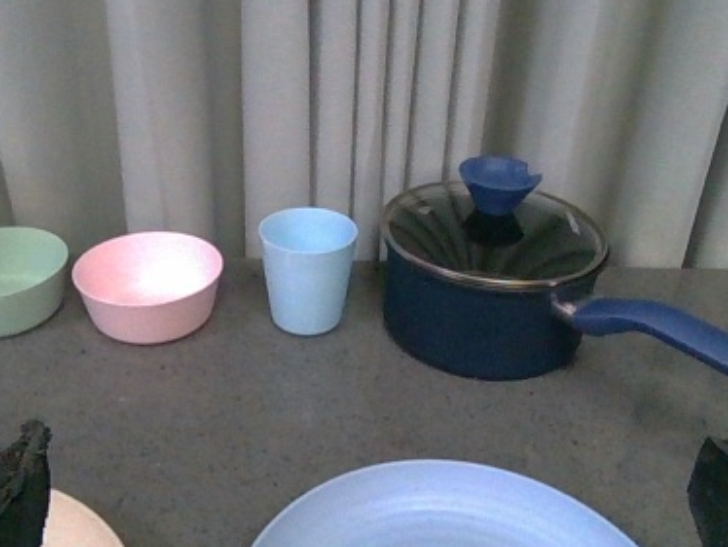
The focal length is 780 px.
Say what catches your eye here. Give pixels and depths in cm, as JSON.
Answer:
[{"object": "long handle", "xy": [709, 353], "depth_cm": 47.2}]

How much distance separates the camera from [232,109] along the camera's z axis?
0.683 meters

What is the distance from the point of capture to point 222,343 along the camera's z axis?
1.975 ft

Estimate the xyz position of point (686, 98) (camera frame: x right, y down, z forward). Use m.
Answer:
(0.271, -0.148, 0.679)

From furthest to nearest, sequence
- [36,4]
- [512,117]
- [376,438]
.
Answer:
[512,117], [36,4], [376,438]

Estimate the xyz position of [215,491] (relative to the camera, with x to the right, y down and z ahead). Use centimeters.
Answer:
(-9.1, 13.3, 46.5)

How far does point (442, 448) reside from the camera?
1.686ft

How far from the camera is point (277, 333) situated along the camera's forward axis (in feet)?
2.025

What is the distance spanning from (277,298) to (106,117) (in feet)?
0.768

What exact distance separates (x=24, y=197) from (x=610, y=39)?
0.525 m

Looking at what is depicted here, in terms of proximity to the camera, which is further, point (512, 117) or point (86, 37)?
point (512, 117)

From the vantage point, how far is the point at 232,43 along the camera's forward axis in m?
0.651

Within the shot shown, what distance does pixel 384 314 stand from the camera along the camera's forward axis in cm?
63.4

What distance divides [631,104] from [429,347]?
1.012ft

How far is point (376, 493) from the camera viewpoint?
1.452 feet

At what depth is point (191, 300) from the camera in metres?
0.586

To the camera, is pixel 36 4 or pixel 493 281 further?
pixel 36 4

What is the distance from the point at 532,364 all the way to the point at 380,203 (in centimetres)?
21.0
